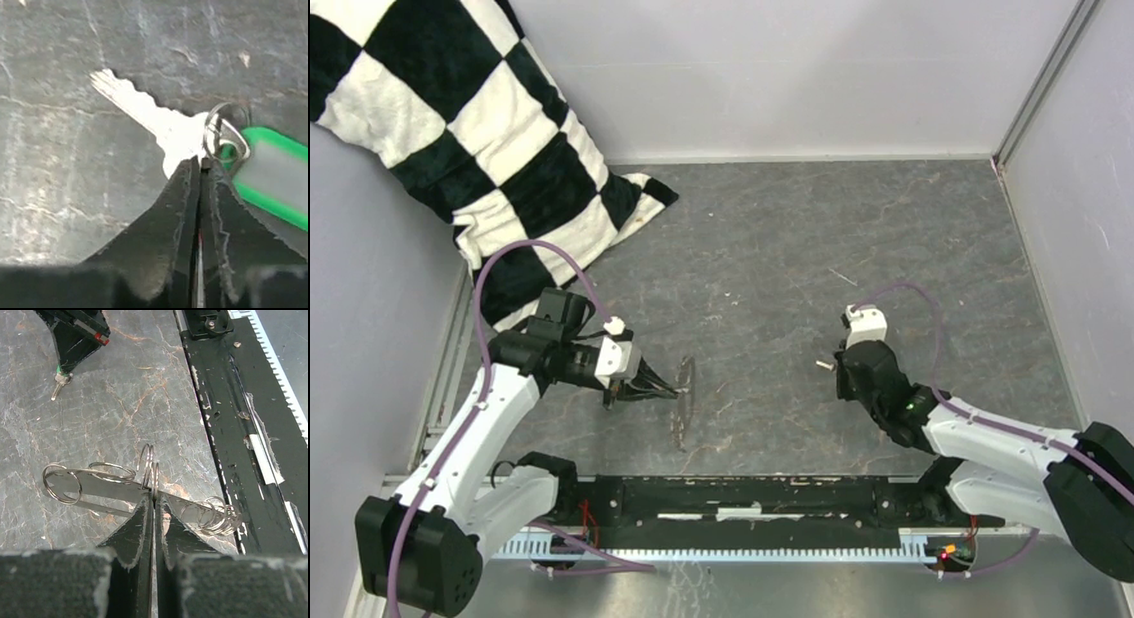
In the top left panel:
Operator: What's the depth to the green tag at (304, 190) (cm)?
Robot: The camera is 15.7 centimetres from the green tag at (304, 190).
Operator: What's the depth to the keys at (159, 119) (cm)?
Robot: The camera is 16.5 centimetres from the keys at (159, 119).
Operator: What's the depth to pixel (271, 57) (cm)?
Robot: The camera is 15.9 centimetres from pixel (271, 57).
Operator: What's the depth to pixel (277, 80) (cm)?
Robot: The camera is 15.9 centimetres from pixel (277, 80).
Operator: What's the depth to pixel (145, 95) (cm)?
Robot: The camera is 16.6 centimetres from pixel (145, 95).
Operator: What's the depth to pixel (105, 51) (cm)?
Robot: The camera is 16.7 centimetres from pixel (105, 51).
